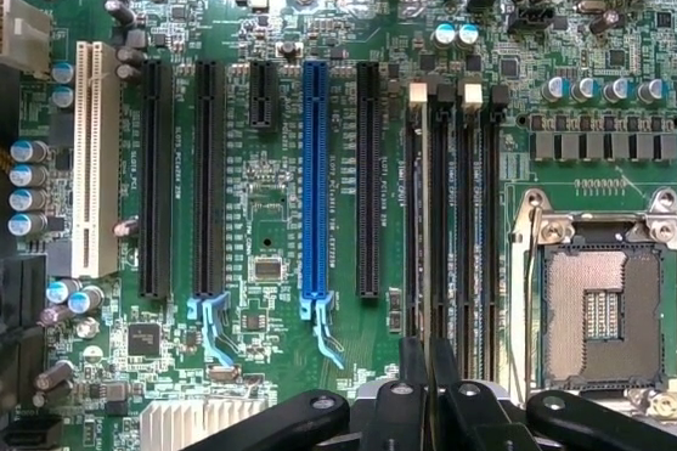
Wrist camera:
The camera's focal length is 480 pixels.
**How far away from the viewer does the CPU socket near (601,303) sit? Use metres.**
0.194 m

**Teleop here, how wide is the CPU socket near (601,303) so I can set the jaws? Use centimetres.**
5.0 cm

